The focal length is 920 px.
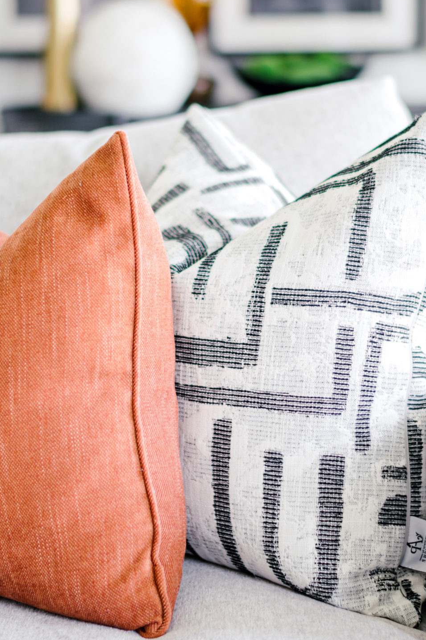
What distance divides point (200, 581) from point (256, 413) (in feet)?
0.58

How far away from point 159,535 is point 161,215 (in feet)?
1.14

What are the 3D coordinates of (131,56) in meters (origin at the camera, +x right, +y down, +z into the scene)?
(-0.18, -0.59, 2.03)

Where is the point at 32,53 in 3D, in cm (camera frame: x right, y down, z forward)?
(-48, -71, 240)

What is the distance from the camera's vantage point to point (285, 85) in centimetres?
208

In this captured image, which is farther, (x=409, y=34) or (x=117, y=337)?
(x=409, y=34)

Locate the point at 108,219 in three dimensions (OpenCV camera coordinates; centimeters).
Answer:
(-9, -9, 78)

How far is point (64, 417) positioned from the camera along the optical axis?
77cm

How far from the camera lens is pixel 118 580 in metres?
0.78

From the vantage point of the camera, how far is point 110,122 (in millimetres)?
2122

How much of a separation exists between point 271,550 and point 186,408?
0.15 m

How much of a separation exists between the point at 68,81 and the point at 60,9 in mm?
181

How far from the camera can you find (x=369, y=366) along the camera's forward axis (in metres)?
0.81

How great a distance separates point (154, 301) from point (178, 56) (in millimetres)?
1401

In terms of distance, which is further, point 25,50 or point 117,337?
point 25,50

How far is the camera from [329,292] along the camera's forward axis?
81 centimetres

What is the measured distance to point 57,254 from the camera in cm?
78

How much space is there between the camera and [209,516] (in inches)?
34.0

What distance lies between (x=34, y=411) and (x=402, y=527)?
337mm

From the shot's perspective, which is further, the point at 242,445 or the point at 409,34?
the point at 409,34

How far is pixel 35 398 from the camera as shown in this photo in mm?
776
